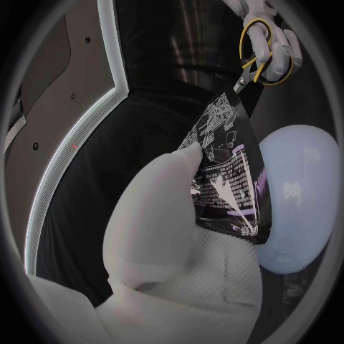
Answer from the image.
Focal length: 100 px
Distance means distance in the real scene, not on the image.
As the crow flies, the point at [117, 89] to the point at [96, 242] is 1512 millimetres.
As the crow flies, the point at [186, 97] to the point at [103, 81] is 1100 millimetres.
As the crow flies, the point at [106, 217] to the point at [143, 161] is 476 millimetres.
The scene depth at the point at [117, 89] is 1087 millimetres.
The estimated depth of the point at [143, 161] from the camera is 809 millimetres.
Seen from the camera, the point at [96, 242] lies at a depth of 521 millimetres.
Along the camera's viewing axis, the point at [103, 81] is 846 millimetres out.
